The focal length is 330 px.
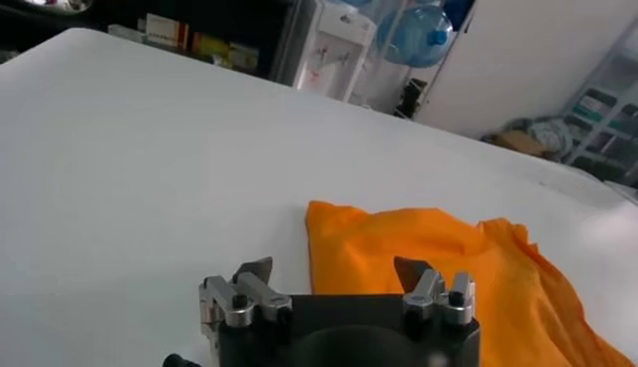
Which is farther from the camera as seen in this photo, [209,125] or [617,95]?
[617,95]

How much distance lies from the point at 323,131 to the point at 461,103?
1977 millimetres

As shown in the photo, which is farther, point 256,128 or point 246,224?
point 256,128

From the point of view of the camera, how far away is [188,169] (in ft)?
1.03

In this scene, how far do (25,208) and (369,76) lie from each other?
1898 mm

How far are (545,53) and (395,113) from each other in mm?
1040

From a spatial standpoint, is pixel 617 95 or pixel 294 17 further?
pixel 617 95

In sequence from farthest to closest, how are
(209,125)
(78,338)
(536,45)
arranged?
(536,45), (209,125), (78,338)

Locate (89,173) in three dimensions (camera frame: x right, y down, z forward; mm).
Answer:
(-186, -13, 264)

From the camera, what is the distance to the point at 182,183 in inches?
11.61

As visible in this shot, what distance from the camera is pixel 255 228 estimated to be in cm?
28.0

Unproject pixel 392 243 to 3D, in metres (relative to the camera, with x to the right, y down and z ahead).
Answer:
(0.062, 0.047, 0.280)

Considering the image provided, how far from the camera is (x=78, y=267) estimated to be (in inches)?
7.84

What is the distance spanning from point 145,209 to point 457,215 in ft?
1.17

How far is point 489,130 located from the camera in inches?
92.36

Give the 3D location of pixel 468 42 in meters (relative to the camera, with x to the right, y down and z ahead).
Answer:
(0.876, -0.860, 1.922)

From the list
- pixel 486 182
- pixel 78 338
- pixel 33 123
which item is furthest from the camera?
pixel 486 182

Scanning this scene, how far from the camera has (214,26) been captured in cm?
160.1

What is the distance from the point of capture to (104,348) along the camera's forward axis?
0.17 m

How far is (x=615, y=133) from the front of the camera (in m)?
2.22

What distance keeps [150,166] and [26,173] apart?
8.5 centimetres

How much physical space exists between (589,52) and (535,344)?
2.63 meters

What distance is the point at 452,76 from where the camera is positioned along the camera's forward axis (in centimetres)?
203.7
